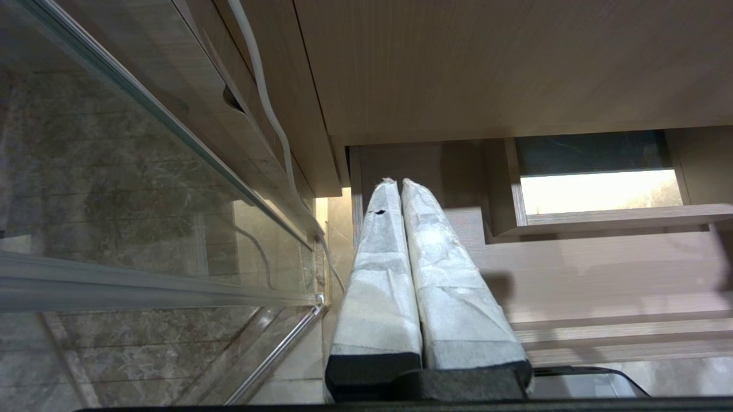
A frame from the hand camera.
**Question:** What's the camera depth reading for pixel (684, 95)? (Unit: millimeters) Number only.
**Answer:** 320

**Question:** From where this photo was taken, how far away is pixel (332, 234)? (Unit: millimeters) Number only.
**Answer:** 738

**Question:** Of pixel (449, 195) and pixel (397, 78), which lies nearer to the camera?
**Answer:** pixel (397, 78)

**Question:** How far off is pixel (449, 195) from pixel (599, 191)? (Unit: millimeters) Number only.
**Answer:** 230

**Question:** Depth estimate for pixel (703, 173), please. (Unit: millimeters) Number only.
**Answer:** 527

